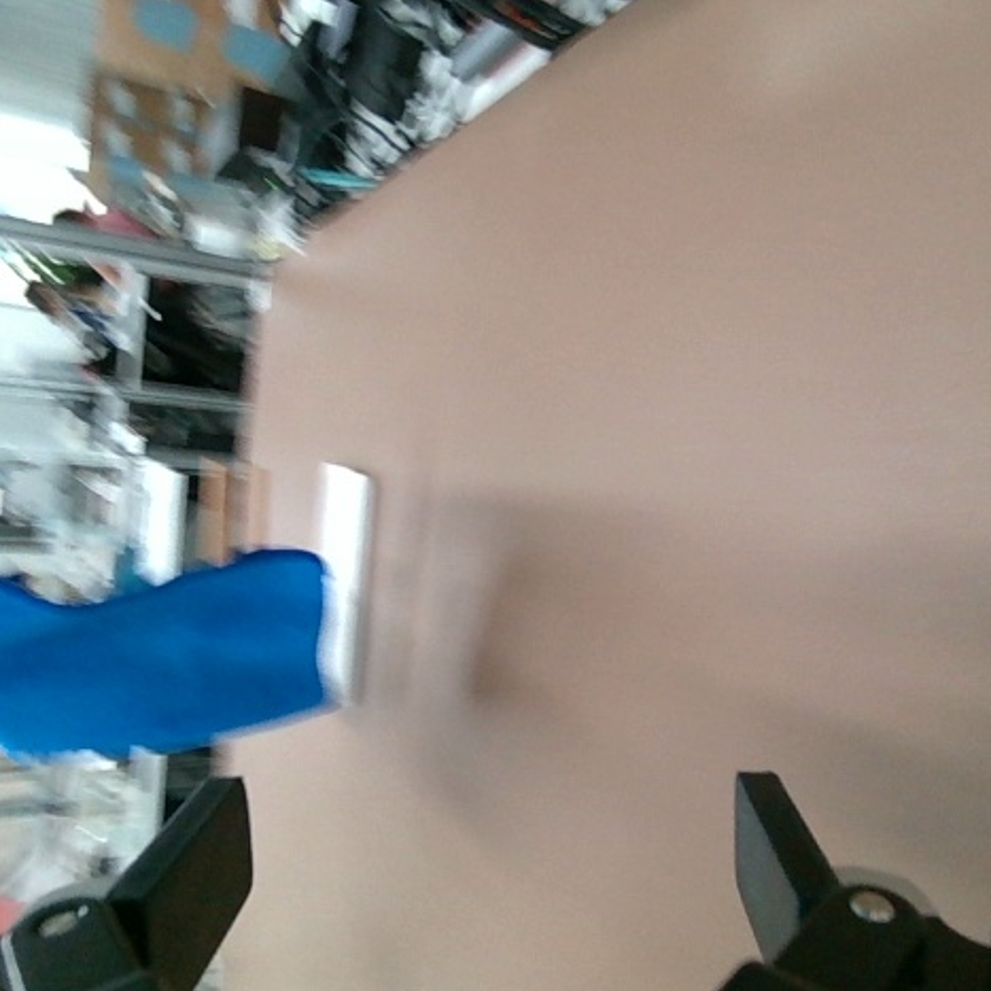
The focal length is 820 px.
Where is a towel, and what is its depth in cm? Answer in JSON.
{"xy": [138, 656], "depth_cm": 49.9}
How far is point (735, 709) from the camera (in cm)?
38.6
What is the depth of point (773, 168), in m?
0.39
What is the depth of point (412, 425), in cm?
74.2
